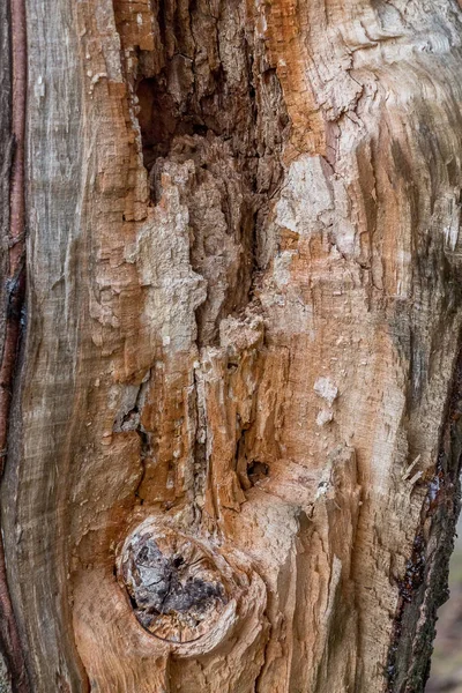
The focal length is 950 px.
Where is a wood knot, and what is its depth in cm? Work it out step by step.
Pixel: (172, 583)
Edges: (135, 529), (205, 633)
Apparent size = sqrt((205 - 135)^2 + (633 - 529)^2) = 125 px
Actual size: about 7.0 cm
Distance = focal length * actual size / apparent size = 950 * 7.0 / 125 = 53.2 cm
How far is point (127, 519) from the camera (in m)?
0.566
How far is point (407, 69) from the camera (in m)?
0.543
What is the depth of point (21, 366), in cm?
51.7
